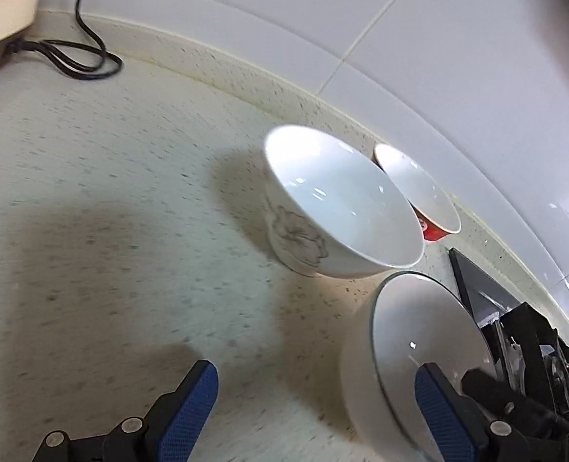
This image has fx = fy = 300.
Prompt: Report the depth value at pixel <368, 197>. A rough figure will do. Reply in plain English.
Response: I'd say 212 millimetres.

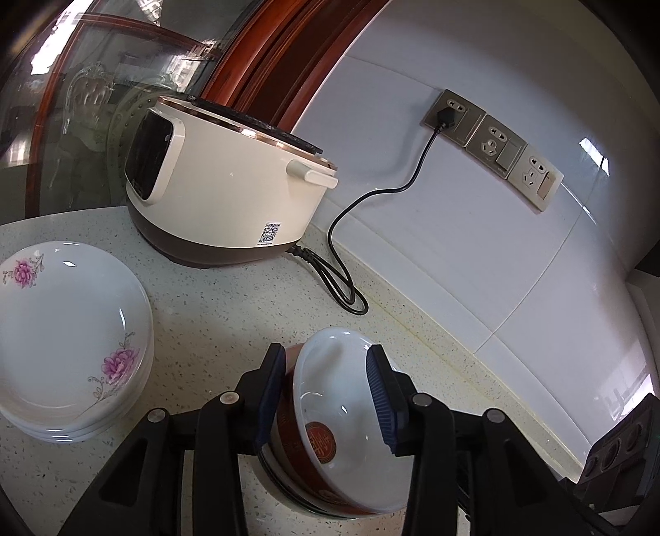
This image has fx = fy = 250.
Prompt: Report the depth value at pixel <126, 230>. A rough figure will do. Reply in plain English.
Response: I'd say 238 millimetres.

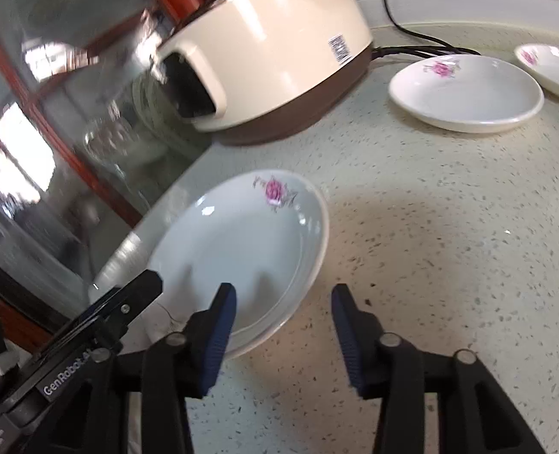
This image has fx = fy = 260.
Prompt: Report the depth value at pixel <157, 33>. A rough figure will do. Reply in plain English.
Response: I'd say 355 millimetres.

